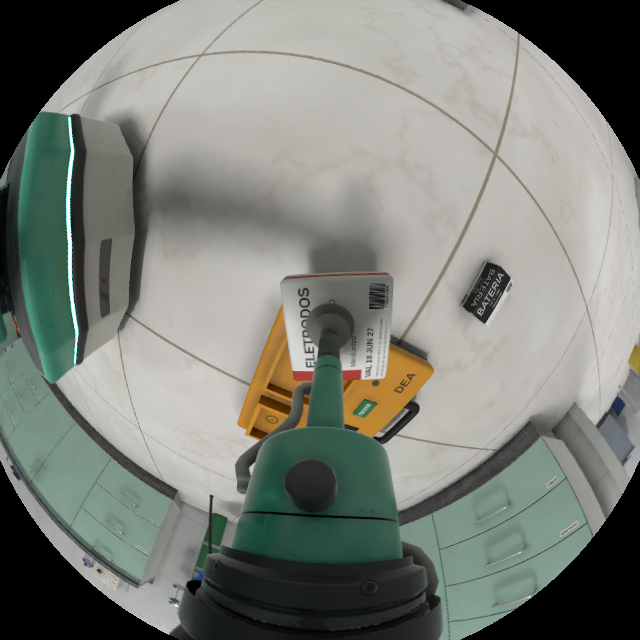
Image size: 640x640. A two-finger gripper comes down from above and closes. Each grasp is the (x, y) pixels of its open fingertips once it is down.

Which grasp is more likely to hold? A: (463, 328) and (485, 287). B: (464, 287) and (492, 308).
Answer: B

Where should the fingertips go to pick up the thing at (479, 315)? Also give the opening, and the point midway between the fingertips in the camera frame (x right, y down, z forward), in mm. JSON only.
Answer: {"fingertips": [[458, 298], [480, 325]], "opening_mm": 78, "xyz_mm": [250, -12, 287]}

